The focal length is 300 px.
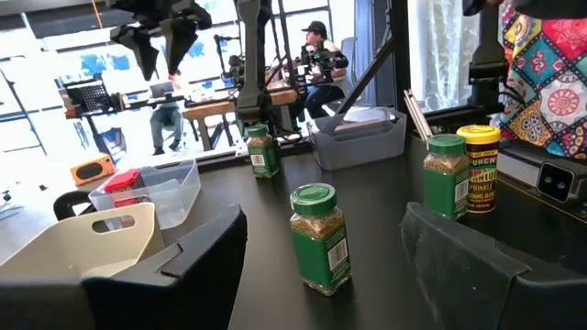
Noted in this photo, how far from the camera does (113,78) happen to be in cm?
329.3

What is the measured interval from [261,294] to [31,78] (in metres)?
4.171

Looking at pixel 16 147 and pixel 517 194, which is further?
pixel 16 147

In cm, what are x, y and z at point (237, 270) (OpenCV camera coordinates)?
(-1.8, 3.2, 9.1)

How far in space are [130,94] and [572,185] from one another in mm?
3739

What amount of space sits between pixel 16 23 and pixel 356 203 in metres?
4.239

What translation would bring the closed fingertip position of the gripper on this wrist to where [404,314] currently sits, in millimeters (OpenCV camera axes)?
(95, 122, 173)

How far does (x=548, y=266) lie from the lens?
0.201 feet

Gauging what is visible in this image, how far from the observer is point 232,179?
2.185ft

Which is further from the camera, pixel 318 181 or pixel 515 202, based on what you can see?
pixel 318 181

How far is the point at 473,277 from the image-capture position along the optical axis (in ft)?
0.226

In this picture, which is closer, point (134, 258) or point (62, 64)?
point (134, 258)

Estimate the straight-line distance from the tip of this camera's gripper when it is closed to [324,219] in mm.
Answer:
182

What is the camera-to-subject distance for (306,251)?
0.305 meters

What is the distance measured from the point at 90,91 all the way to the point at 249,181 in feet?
10.463

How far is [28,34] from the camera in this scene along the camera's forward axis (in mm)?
3091

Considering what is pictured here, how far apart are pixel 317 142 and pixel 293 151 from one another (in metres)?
0.187

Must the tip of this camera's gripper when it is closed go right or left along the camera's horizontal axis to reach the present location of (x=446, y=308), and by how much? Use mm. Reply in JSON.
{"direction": "right", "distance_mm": 31}

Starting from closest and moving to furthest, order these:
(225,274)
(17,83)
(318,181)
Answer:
1. (225,274)
2. (318,181)
3. (17,83)

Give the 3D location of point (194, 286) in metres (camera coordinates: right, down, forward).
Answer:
(-0.022, 0.025, 0.063)

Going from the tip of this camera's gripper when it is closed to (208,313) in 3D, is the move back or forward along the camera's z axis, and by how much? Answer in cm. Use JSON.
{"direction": "back", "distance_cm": 3.8}

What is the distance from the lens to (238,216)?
0.093 meters

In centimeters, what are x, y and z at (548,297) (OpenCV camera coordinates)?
(4.4, 2.2, 5.1)

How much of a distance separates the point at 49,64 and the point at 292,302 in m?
4.109

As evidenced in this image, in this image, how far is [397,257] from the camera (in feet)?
1.183

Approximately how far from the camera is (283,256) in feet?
1.290

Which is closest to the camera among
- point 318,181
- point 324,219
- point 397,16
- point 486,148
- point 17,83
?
point 324,219
